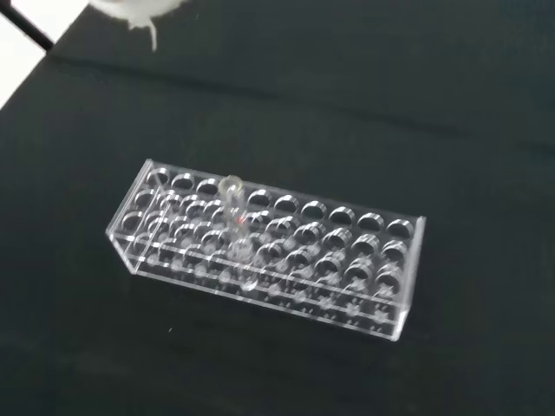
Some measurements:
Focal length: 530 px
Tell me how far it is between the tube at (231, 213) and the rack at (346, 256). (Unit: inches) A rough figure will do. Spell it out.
five inches
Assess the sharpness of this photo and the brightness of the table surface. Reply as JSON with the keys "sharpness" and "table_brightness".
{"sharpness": "slightly blurry", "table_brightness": "dark"}
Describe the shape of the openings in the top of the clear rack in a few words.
Round holes
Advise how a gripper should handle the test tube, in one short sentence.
Grip it gently near its rim and lift it straight up out of its hole.
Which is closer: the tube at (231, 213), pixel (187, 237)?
the tube at (231, 213)
